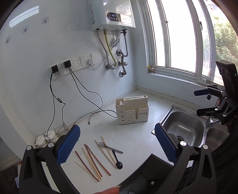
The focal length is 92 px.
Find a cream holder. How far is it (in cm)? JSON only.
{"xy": [132, 110], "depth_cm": 56.7}
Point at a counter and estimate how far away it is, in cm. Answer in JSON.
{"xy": [134, 139], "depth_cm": 51.3}
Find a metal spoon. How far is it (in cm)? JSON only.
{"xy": [109, 147], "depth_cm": 47.9}
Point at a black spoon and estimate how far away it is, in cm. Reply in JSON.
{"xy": [118, 163], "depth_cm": 38.4}
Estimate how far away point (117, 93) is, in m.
0.917
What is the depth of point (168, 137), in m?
0.079
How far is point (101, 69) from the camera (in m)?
0.710
